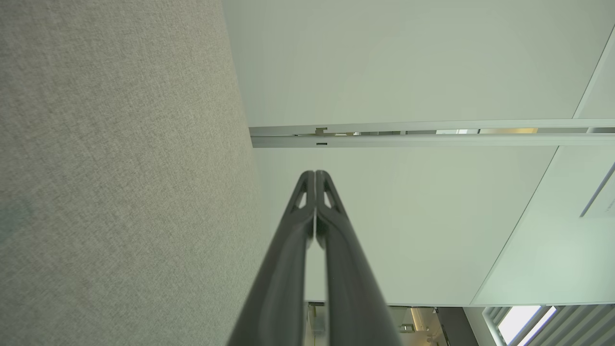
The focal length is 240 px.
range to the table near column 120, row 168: 6.4 inches.
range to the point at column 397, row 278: 44.1 inches.
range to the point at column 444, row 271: 42.0 inches.
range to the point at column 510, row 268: 39.8 inches.
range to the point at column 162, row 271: 7.9 inches.
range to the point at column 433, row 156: 30.4 inches.
